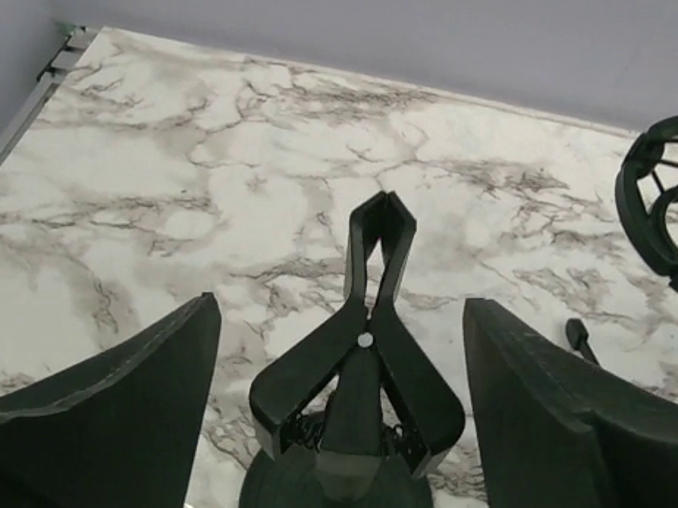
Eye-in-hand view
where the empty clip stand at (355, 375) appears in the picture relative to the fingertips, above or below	below
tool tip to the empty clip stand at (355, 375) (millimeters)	17
